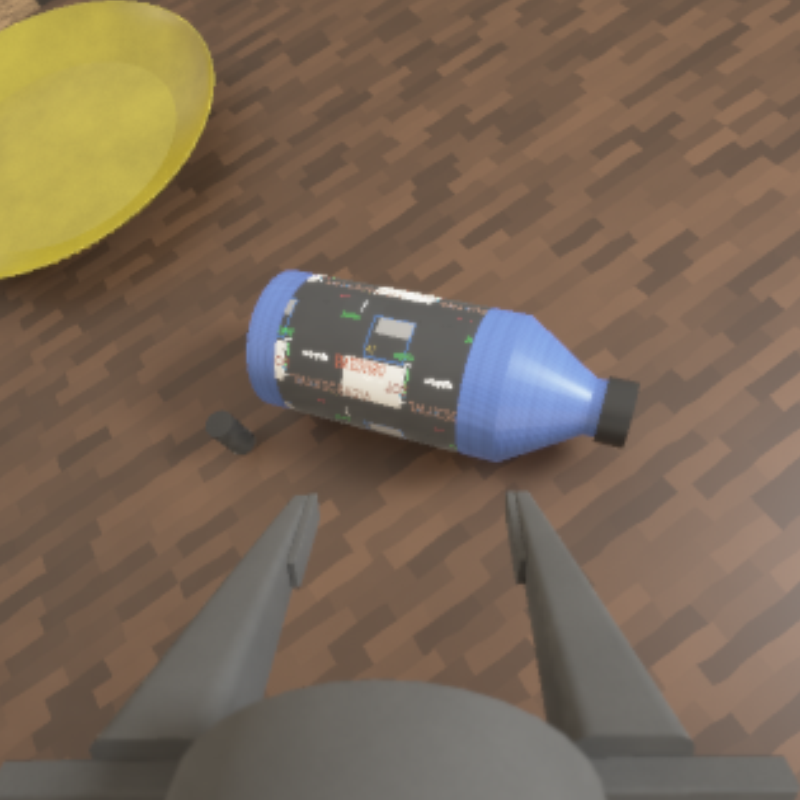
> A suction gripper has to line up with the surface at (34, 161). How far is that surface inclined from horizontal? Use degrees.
0
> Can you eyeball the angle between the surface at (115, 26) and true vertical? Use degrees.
62
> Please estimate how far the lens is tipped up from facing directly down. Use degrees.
28
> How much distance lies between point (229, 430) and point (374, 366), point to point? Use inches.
3.6
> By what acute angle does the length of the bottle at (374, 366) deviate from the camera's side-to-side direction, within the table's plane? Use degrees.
20
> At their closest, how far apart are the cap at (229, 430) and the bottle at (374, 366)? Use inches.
0.7
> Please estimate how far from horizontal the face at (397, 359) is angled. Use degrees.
22
